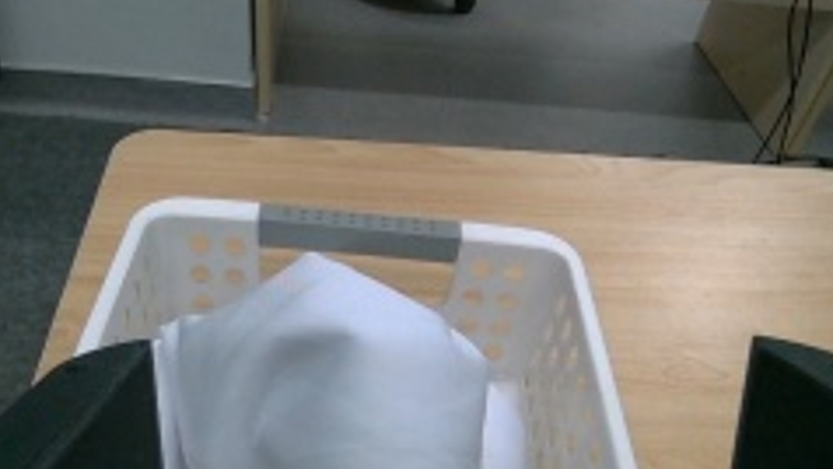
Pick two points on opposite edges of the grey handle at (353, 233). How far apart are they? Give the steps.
Actual span ≈ 7.8 cm
Endpoints: (261, 225), (460, 243)
Apparent span = sqrt((460 - 261)^2 + (243 - 225)^2) = 200 px
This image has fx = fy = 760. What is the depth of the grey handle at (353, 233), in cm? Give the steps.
Depth = focal length * actual span / apparent span = 760 * 7.8 / 200 = 29.6 cm
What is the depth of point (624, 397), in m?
0.349
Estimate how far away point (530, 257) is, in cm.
30.1
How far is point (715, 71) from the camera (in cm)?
200.2
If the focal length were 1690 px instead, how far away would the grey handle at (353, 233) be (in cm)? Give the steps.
Depth = focal length * actual span / apparent span = 1690 * 7.8 / 200 = 65.9 cm
